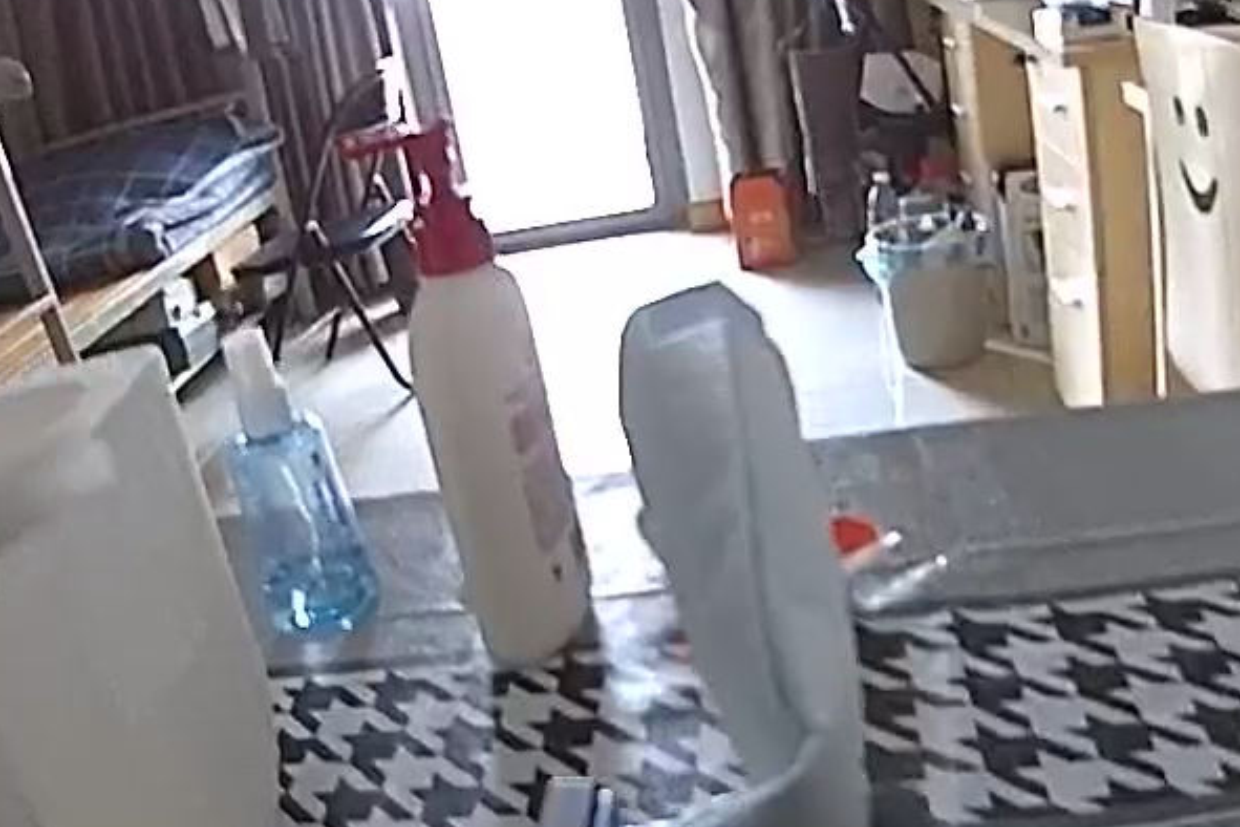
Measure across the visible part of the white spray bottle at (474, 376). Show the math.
Real size ≈ 20.1 cm
Edge pixels: (410, 126), (548, 658)
Size in the image = √((548 - 410)² + (658 - 126)²) = 550 px
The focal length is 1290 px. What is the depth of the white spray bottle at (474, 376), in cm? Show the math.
Distance = focal length × real size / size in the image = 1290 × 20.1 / 550 = 47.1 cm
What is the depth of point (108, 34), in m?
3.65
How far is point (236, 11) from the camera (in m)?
3.37
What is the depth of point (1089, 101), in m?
1.76
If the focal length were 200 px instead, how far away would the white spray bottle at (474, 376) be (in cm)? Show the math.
Distance = focal length × real size / size in the image = 200 × 20.1 / 550 = 7.3 cm
